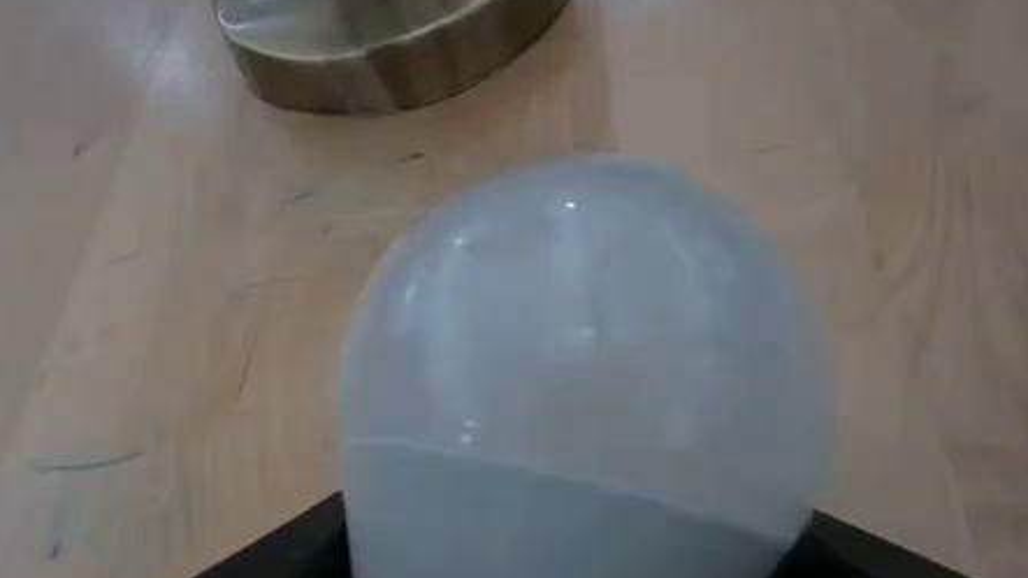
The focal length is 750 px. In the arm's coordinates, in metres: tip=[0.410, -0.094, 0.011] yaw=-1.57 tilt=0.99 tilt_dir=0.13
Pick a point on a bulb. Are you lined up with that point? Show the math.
Bulb: pixel (565, 523)
Spot straight below the gripper: (555, 522)
Error right in the picture: about 0.003 m
Error up in the picture: about -0.009 m
Picture right, in the arm's axes = (cos(yaw), sin(yaw)) = (cos(-1.57), sin(-1.57)) = (0.001, -1.000)
Picture up, in the arm's axes = (-sin(yaw), cos(yaw)) = (1.000, 0.001)
Move = error right * picture right + error up * picture up = 0.003 * (0.001, -1.000) + (-0.009) * (1.000, 0.001) = (-0.009, -0.003) m
Target = tip + move = (0.410, -0.094) + (-0.009, -0.003) = (0.401, -0.097) m
Length of the move = sqrt((-0.009)^2 + (-0.003)^2) = 0.009 m
Lined up (within 0.02 m)? 0.009 < 0.02, so yes
